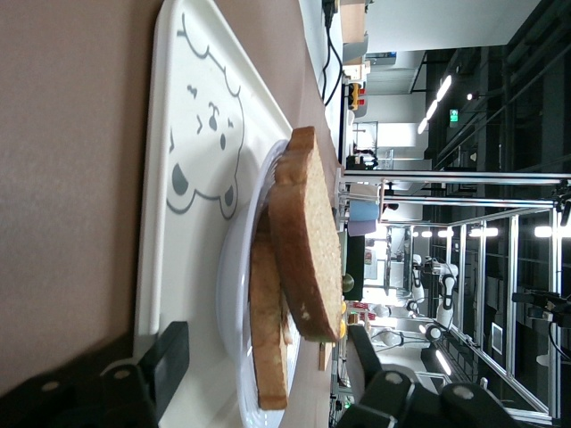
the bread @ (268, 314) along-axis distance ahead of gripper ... 3 centimeters
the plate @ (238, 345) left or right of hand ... left
